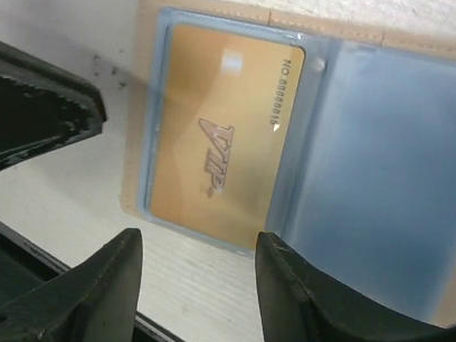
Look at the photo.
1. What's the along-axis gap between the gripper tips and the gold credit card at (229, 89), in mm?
It's 61 mm.
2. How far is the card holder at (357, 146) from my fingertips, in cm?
6.6 cm.
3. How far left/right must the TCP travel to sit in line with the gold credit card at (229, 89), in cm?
Something like 1.2 cm to the right.
